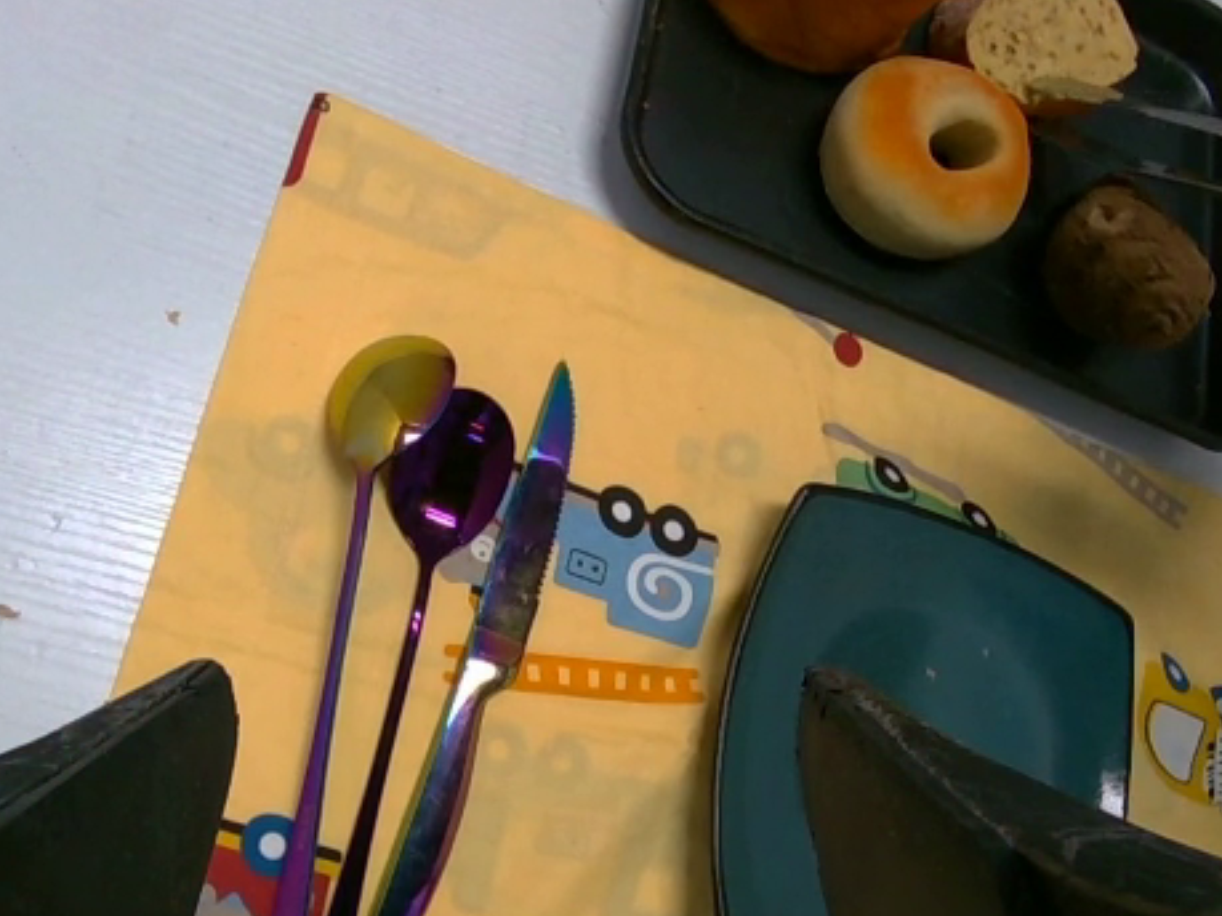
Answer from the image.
[INFO] the donut width, estimated: 9.2 cm
[INFO] distance camera to the donut: 41.2 cm
